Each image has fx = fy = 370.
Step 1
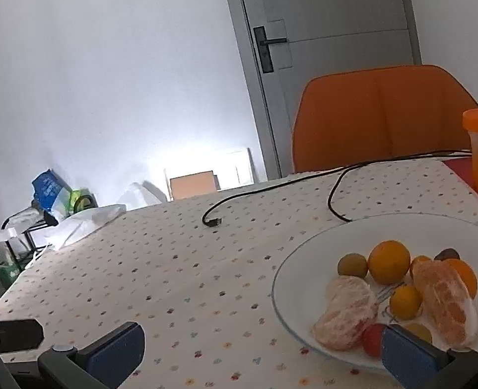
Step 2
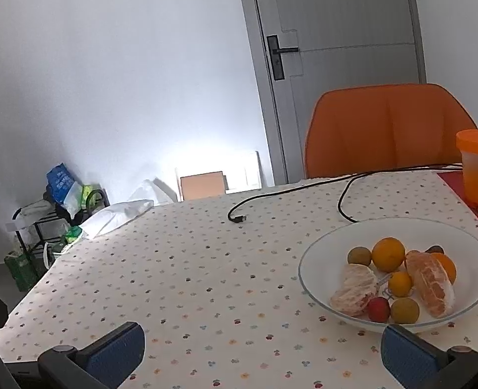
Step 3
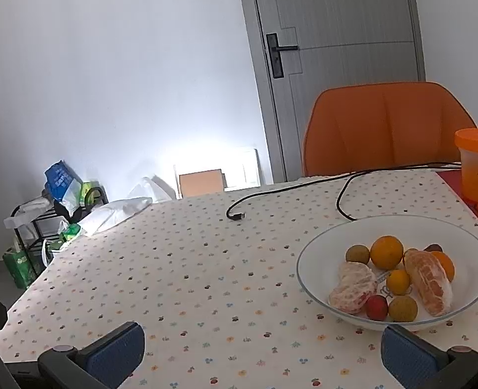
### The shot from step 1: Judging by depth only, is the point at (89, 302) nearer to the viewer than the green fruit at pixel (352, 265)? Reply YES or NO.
NO

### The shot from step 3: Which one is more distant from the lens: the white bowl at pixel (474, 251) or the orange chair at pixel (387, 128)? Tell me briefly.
The orange chair.

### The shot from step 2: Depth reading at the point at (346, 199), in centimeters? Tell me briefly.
Its depth is about 61.2 cm.

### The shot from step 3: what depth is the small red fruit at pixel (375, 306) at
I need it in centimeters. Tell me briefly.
Roughly 30.3 cm.

